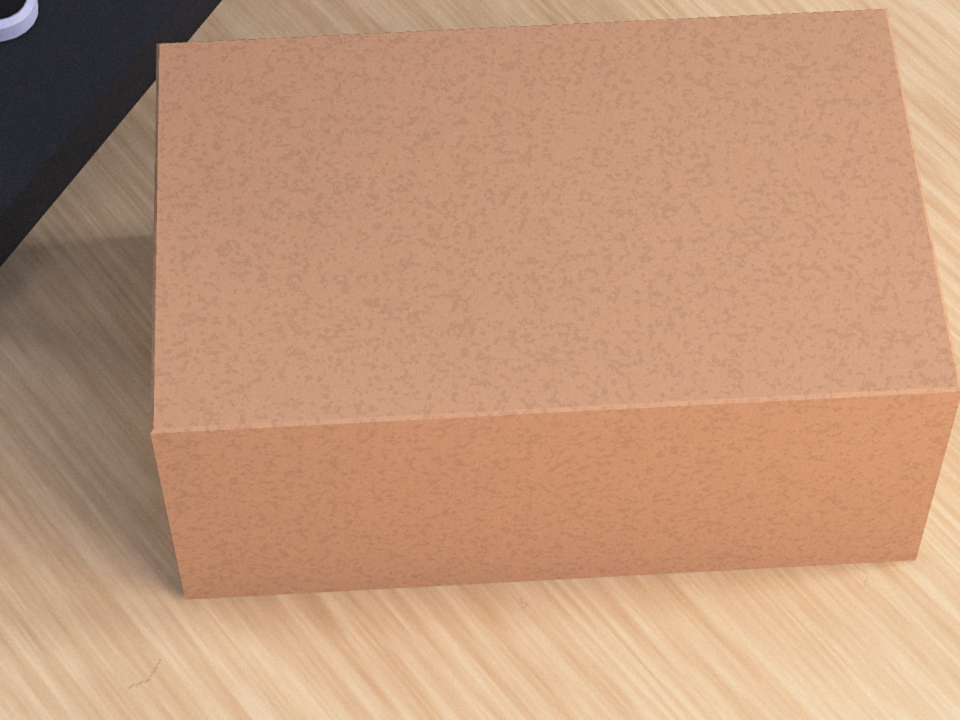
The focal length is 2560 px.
Tell me if point column 177, row 398 is beyond 20 centimeters from the camera. Write 1 for yes and 0 for no.
=> 1
Checking: how far is the box at column 543, row 304 from my camera right now in centimeters? Roughly is fine. Tell me briefly.
=> The box at column 543, row 304 sits about 59 centimeters away.
Is the gap between the camera and point column 940, row 625 smaller than 33 centimeters? Write 1 for yes and 0 for no.
=> 0
In this picture, how far from the camera is point column 190, row 489 in centimeters? Roughly is fine. Tell me briefly.
=> About 59 centimeters.
